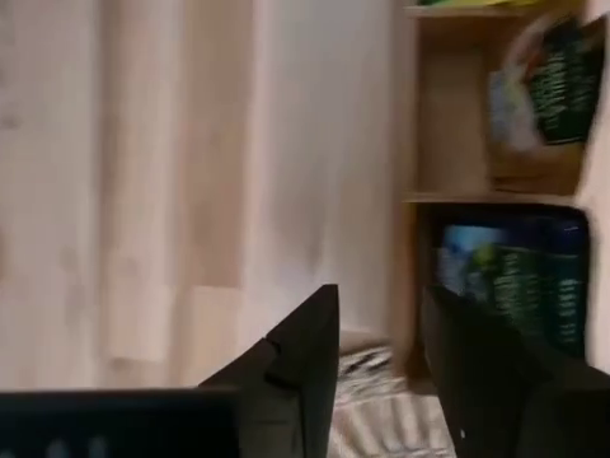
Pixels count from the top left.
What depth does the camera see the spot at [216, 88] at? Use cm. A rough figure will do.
23 centimetres
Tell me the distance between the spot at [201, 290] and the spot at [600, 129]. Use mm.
239 millimetres
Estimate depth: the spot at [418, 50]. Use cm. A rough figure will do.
20 centimetres
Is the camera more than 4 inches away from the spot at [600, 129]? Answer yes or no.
Yes
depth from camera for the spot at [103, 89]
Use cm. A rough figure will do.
24 centimetres
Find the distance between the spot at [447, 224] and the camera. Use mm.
187 millimetres
